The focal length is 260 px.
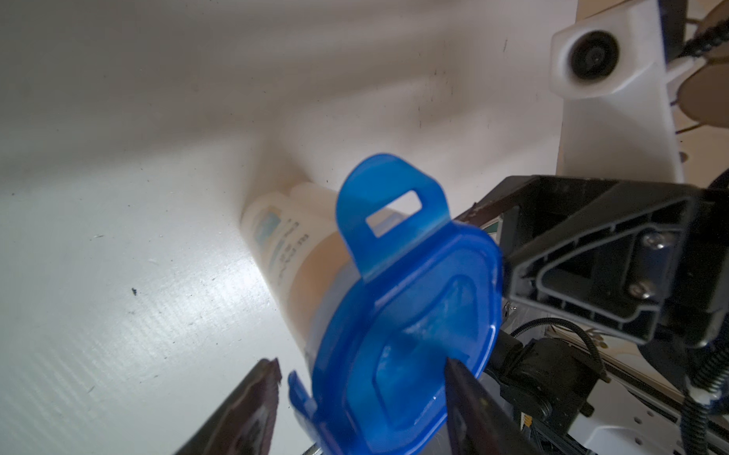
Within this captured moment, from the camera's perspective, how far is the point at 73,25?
0.376 ft

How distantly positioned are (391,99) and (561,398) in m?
0.356

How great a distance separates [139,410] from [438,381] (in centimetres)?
20.4

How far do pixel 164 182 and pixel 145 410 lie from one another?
14.9 cm

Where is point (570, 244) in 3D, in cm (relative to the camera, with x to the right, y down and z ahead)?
(8.8, 0.7, 11.5)

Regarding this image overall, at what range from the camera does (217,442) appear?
2.36 inches

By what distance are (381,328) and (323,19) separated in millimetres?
188

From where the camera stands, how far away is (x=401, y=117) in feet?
0.764

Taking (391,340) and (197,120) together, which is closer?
(391,340)

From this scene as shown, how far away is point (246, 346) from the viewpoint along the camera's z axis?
0.683 feet

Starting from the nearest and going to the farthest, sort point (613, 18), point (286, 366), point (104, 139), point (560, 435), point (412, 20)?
point (613, 18)
point (104, 139)
point (412, 20)
point (286, 366)
point (560, 435)

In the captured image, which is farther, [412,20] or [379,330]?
[412,20]

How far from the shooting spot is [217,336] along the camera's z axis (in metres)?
0.192

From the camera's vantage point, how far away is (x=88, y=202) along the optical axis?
0.437 feet

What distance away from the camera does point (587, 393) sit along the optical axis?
0.999 feet

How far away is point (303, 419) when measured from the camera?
85mm

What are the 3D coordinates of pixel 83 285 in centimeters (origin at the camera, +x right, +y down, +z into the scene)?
(-15.5, 3.0, 14.1)

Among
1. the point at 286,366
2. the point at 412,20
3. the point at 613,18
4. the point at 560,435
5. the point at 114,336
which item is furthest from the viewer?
the point at 560,435

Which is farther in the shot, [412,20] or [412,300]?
[412,20]

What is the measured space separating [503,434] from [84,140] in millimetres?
201

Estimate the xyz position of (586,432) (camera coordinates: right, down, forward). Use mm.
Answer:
(232, 200, 281)

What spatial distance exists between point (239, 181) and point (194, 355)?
121 mm

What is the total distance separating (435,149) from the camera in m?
0.269
